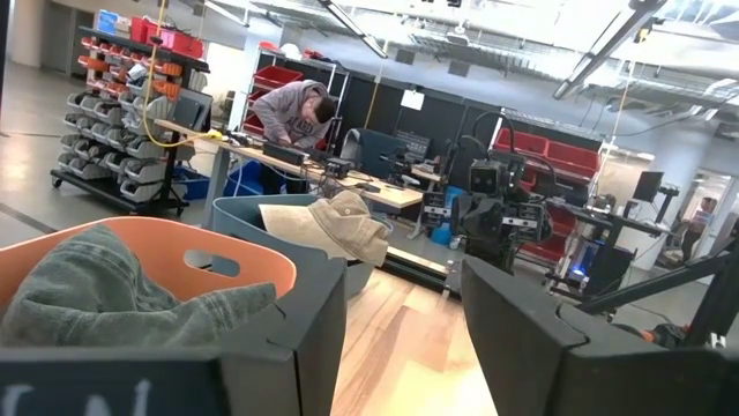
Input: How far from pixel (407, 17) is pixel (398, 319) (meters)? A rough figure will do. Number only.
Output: 4.5
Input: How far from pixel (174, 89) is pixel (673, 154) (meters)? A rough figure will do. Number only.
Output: 4.6
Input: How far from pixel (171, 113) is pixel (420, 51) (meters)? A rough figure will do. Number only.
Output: 3.2
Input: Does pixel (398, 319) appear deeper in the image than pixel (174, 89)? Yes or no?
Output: no
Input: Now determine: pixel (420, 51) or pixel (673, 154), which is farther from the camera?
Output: pixel (420, 51)
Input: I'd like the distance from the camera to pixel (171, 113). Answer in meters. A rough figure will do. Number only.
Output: 2.4
